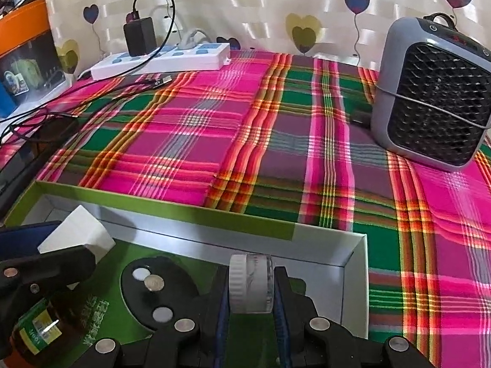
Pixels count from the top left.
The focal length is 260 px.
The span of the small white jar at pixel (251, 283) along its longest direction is 1 in.
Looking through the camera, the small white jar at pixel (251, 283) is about 4 in away.
